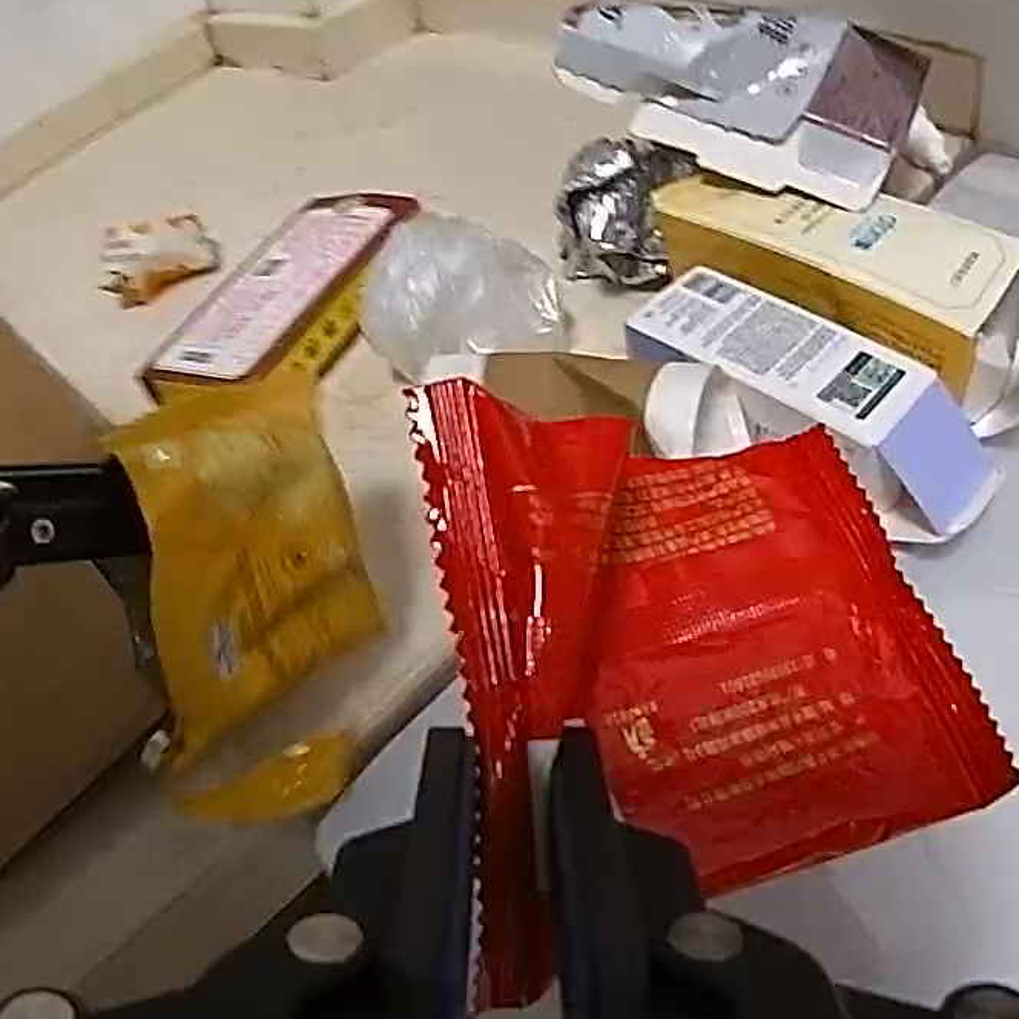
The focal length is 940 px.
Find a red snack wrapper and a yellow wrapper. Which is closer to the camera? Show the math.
Red snack wrapper: at (780, 709), depth ≈ 13.4 cm
Yellow wrapper: at (260, 577), depth ≈ 20.0 cm
Depths: 13.4 < 20.0
Closer: red snack wrapper
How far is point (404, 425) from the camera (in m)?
0.307
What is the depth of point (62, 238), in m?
0.493
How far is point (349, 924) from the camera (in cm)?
8.0
